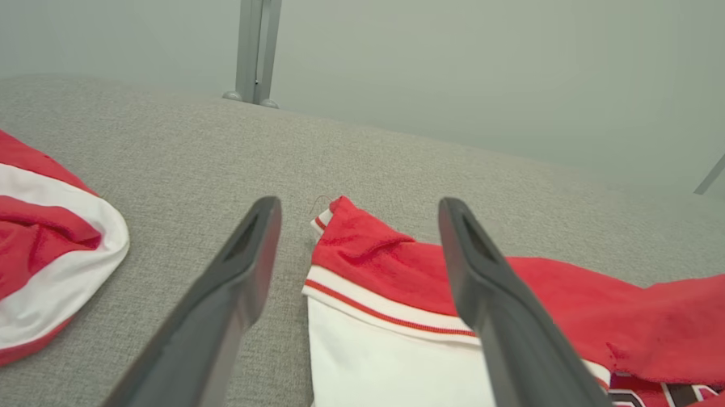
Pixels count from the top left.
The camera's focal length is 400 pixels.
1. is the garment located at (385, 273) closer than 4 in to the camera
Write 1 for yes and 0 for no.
0
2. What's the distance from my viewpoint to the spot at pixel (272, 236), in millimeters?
91 mm.
